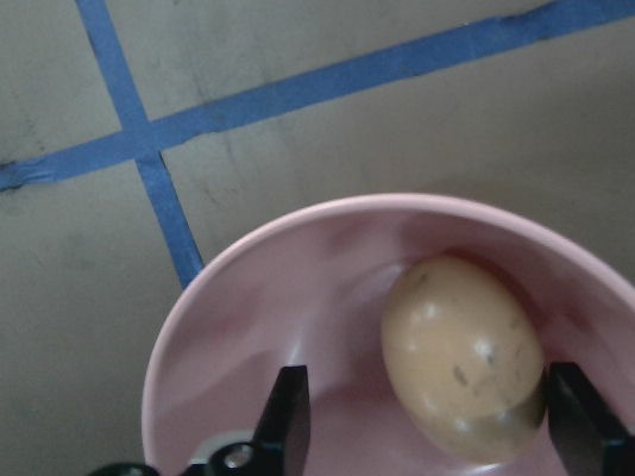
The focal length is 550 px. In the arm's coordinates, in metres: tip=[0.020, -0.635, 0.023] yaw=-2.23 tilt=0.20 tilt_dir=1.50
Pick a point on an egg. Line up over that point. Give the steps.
Egg: at (465, 357)
Spot straight below the gripper: (426, 389)
Offset right in the picture ~ 0.010 m
Offset up in the picture ~ 0.021 m
Picture right, in the arm's axes = (cos(yaw), sin(yaw)) = (cos(-2.23), sin(-2.23)) = (-0.612, -0.790)
Picture up, in the arm's axes = (-sin(yaw), cos(yaw)) = (0.790, -0.612)
Move = offset right * picture right + offset up * picture up = 0.010 * (-0.612, -0.790) + 0.021 * (0.790, -0.612) = (0.010, -0.021) m
Goal = tip + move = (0.020, -0.635) + (0.010, -0.021) = (0.030, -0.656) m
Length of the move = sqrt(0.010**2 + (-0.021)**2) = 0.023 m
Already lined up (within 0.02 m)? 0.023 >= 0.02, so no
